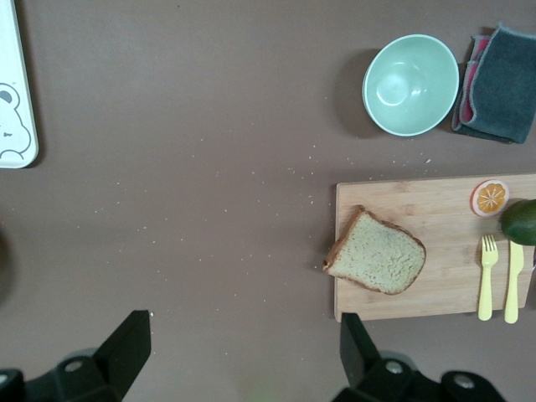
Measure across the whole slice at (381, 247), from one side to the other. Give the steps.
Actual span ≈ 10.8 cm
Edge pixels: (361, 285), (395, 224)
Span in the image = √((395 - 361)² + (285 - 224)²) = 70 px
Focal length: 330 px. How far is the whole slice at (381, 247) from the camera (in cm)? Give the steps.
Distance from the camera = focal length × actual span / span in the image = 330 × 10.8 / 70 = 50.9 cm
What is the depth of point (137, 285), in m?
0.524
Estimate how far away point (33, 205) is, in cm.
47.9
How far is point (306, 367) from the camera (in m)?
0.586
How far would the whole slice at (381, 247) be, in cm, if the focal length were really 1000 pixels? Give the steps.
Distance from the camera = focal length × actual span / span in the image = 1000 × 10.8 / 70 = 154.3 cm
